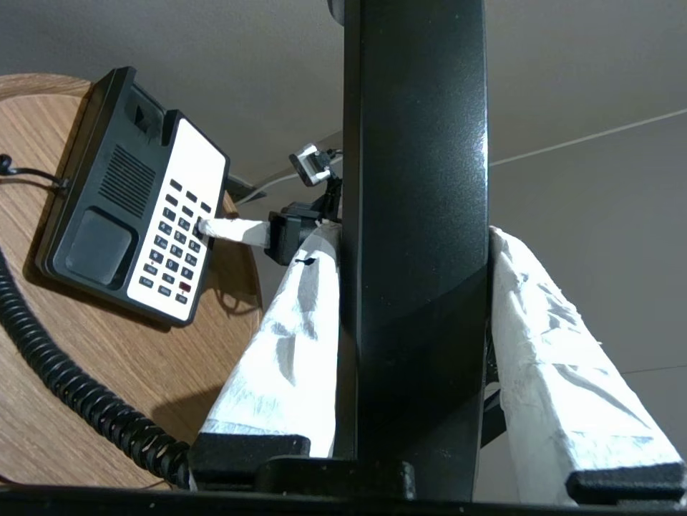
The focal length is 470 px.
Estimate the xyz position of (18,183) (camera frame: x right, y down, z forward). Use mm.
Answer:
(-257, -59, 384)

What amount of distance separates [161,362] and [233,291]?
149mm

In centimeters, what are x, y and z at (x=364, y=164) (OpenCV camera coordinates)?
(0.5, -1.9, 9.5)

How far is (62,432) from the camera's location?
37.5 centimetres

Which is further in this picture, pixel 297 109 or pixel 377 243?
pixel 297 109

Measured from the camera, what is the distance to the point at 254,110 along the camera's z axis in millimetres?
720

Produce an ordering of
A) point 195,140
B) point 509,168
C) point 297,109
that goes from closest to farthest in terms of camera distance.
point 195,140 < point 297,109 < point 509,168

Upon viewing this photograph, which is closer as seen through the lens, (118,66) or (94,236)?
(94,236)

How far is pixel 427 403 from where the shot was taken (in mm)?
94

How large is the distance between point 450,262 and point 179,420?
463 millimetres

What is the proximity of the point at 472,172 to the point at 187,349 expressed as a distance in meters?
0.47

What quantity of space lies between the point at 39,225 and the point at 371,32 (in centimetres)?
38.6

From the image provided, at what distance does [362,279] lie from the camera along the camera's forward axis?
0.09 m

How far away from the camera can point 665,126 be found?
90.3cm

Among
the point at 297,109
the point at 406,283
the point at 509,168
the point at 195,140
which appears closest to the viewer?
the point at 406,283

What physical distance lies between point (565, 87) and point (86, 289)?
77.0cm

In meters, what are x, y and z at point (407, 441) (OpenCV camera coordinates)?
(0.013, 0.037, 0.094)

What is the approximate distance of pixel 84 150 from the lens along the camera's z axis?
408mm

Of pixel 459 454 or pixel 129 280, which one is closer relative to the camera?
pixel 459 454

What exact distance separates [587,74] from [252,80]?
0.53 meters

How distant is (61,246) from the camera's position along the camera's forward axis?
36.9 centimetres

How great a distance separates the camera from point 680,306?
82.3cm

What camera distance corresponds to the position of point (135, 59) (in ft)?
1.88
